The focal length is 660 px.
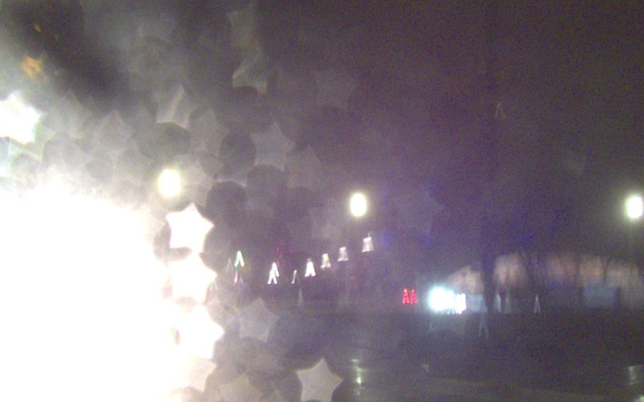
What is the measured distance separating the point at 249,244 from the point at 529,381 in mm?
60240

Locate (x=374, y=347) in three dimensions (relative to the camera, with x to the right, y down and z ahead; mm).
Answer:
(1214, 3398, 15720)

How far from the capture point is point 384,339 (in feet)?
56.5

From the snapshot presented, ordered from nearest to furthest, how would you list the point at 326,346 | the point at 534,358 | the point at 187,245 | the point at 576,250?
the point at 534,358, the point at 326,346, the point at 187,245, the point at 576,250

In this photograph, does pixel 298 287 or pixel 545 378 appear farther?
pixel 298 287

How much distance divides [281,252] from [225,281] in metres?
6.60

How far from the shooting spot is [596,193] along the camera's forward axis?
84.4m

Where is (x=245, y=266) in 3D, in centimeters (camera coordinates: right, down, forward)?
(-823, 676, 6925)

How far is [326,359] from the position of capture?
13.2 m

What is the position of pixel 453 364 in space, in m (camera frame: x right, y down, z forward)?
(2.40, 2.97, 12.44)

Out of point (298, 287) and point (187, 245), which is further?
point (298, 287)

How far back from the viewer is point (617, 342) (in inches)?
699

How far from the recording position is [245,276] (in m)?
69.1

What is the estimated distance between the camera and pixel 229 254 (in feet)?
227

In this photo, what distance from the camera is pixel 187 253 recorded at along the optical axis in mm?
44603

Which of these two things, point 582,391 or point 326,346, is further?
point 326,346

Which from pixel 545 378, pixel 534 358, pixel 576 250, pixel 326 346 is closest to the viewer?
pixel 545 378

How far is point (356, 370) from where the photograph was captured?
37.8 feet

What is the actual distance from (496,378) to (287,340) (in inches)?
306

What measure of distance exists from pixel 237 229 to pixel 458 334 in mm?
52826

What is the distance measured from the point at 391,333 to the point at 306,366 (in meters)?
6.92

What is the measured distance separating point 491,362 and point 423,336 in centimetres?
424

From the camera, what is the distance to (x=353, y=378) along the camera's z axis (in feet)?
34.8
